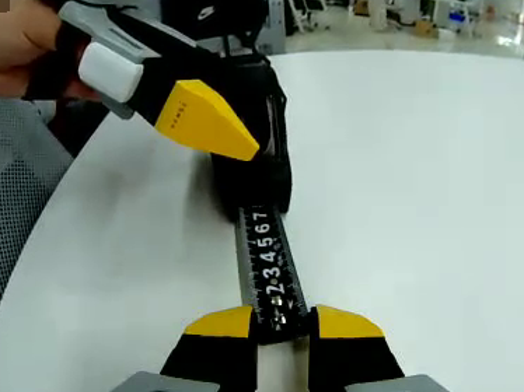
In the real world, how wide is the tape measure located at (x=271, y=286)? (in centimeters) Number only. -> 2.4
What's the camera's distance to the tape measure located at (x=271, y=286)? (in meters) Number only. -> 0.117
